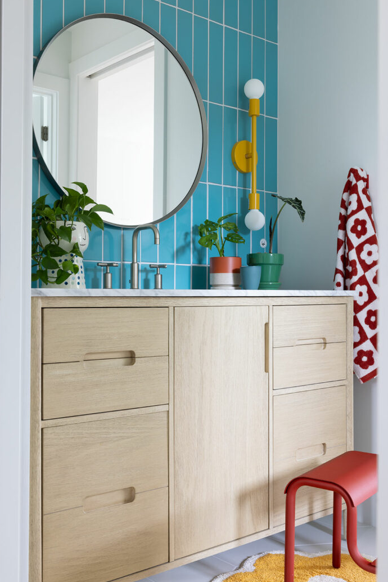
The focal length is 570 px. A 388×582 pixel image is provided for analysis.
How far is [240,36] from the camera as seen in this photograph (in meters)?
2.52

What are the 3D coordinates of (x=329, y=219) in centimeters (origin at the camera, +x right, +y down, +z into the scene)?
(60, -32, 249)

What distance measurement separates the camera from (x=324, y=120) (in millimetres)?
2501

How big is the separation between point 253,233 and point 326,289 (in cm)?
41

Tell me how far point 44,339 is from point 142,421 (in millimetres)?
375

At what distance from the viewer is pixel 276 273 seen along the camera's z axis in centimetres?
232

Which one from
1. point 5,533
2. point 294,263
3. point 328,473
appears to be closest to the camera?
point 5,533

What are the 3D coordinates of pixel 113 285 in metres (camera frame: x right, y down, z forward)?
(-0.29, -0.02, 2.04)

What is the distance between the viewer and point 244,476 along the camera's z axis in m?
1.78

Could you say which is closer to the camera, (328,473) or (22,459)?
(22,459)

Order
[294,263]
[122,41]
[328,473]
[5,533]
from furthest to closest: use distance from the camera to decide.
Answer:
[294,263] → [122,41] → [328,473] → [5,533]

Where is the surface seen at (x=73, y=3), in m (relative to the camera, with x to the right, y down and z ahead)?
(-0.42, -1.00, 1.97)

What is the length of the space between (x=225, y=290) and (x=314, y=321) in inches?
17.5

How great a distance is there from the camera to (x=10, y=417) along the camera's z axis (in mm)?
1025

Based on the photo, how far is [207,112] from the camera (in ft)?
7.82

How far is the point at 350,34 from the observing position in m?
2.40

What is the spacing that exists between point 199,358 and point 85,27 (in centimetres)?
123

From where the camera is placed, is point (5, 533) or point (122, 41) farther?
point (122, 41)

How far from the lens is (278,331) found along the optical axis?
74.4 inches

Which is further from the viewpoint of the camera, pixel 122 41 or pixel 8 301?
pixel 122 41

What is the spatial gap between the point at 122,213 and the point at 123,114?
1.21ft

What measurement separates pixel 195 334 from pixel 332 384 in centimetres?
68

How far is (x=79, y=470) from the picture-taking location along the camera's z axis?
1420 millimetres
